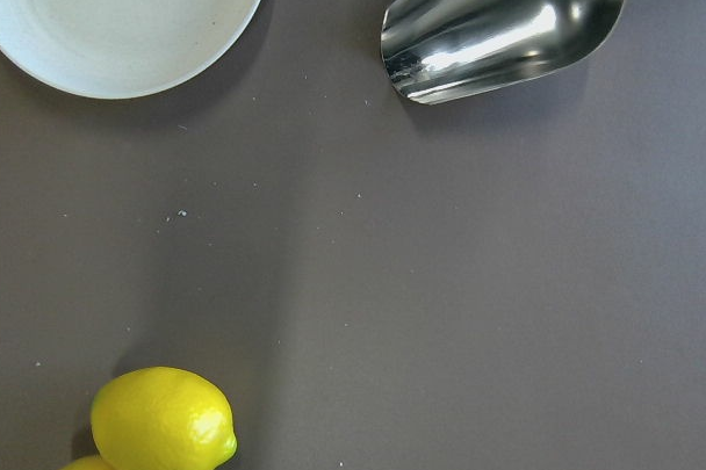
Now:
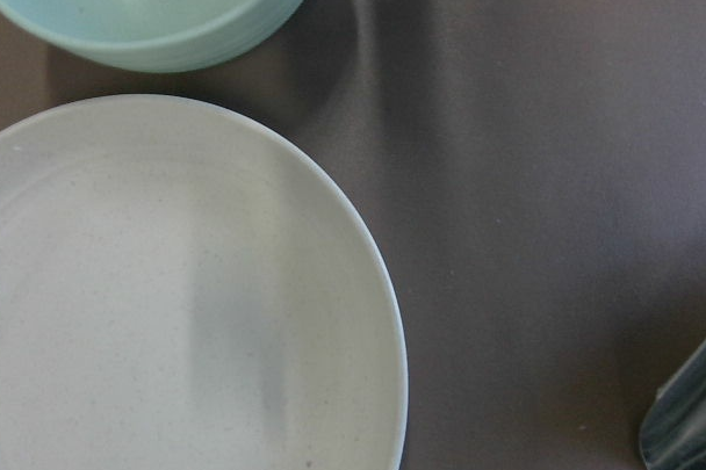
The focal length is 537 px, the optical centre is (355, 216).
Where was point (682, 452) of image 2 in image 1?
[398, 48]
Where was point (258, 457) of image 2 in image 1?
[188, 17]
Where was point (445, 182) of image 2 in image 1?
out of view
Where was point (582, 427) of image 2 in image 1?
[358, 37]
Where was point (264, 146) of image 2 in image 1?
out of view
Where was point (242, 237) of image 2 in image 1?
out of view
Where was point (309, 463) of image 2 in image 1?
[214, 24]
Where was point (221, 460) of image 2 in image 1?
[168, 15]
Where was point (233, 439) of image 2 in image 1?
[176, 6]
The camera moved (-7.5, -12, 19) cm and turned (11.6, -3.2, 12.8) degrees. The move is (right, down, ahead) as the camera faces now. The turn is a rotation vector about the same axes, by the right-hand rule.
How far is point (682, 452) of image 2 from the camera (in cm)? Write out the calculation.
In image 1: (398, 48)
Lens distortion: small
Without the rotation = (398, 48) rotated by (-11.6, 3.2, -12.8) degrees = (401, 152)
Disparity in y = 152 - 452 = -300 px
Pixels from centre = 152 - 216 = -64 px
Depth = (focal length · move down - pixels from centre · move ahead) / disparity = (537 · (-12) - (-64) · 19) / (-300) = (-6444 - (-1216)) / (-300) = -5228 / (-300) = 17.4 cm
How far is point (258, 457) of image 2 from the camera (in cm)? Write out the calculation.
In image 1: (188, 17)
Lens distortion: small
Without the rotation = (188, 17) rotated by (-11.6, 3.2, -12.8) degrees = (201, 170)
Disparity in y = 170 - 457 = -287 px
Pixels from centre = 170 - 216 = -46 px
Depth = (focal length · move down - pixels from centre · move ahead) / disparity = (537 · (-12) - (-46) · 19) / (-287) = (-6444 - (-874)) / (-287) = -5570 / (-287) = 19.4 cm
